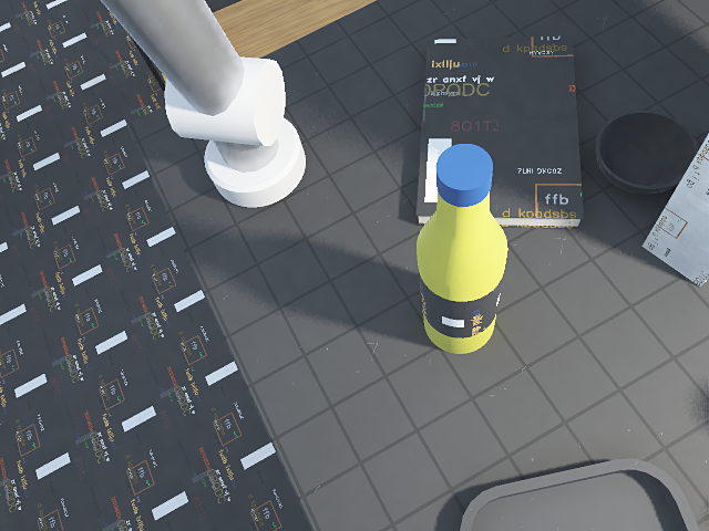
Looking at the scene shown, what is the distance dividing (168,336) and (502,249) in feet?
3.70

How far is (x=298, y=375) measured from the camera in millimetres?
538

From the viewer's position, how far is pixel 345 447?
50.6 cm

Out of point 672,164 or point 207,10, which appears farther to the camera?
point 672,164

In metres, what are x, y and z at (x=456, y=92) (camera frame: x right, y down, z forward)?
(0.102, -0.173, 0.624)

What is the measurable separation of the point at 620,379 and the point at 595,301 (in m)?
0.07

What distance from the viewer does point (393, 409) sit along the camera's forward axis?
20.23 inches

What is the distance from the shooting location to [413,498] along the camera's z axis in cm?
48.2

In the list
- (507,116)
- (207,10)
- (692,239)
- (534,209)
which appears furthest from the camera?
(507,116)

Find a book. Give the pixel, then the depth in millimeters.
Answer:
(507, 121), 601 millimeters

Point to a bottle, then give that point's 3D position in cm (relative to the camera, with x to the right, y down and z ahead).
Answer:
[461, 253], at (6.5, -0.7, 38.3)

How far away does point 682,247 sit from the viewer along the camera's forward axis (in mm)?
504

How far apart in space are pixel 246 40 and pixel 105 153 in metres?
0.50

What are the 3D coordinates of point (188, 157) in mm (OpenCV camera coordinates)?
(-174, -113, 658)

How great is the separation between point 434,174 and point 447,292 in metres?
0.20

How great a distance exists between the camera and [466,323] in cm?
46.2

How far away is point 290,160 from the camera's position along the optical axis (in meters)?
0.60

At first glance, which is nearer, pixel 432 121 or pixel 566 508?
pixel 566 508

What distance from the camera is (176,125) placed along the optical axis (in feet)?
1.75
